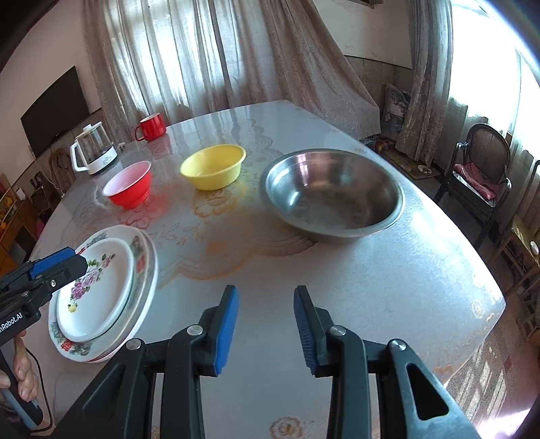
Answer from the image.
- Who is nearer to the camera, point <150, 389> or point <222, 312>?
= point <150, 389>
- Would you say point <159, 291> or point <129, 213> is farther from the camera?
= point <129, 213>
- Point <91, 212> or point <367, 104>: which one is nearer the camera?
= point <91, 212>
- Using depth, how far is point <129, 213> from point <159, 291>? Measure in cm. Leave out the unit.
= 20.7
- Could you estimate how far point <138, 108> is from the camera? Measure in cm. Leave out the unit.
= 132.9
